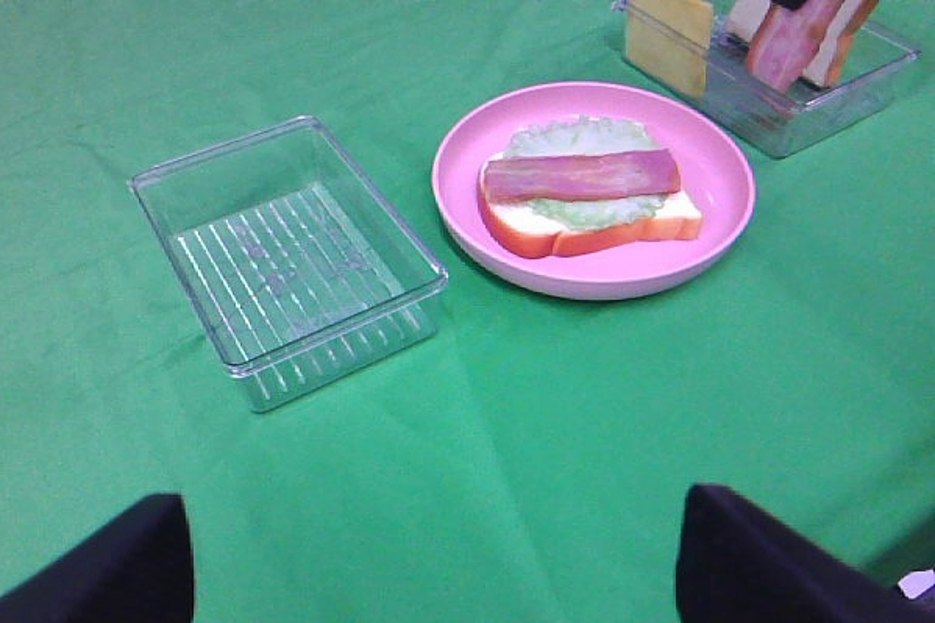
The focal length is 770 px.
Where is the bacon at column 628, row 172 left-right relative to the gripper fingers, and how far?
About 13.6 centimetres to the right, I think.

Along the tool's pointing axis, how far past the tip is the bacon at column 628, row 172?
Something like 41.5 centimetres.

